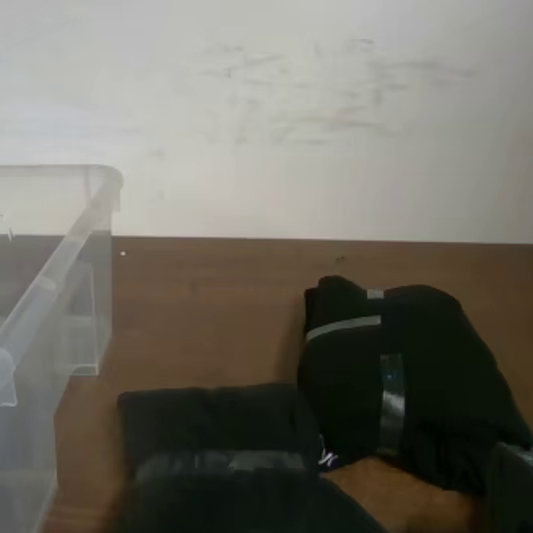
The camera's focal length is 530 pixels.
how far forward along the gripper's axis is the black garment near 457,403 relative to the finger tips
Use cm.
roughly 17.4 cm
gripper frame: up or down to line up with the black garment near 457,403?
down
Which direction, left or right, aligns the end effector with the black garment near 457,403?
right
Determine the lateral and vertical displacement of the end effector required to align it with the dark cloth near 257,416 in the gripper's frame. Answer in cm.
3.8 cm to the right and 12.5 cm down
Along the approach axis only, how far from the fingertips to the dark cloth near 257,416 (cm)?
roughly 18.0 cm
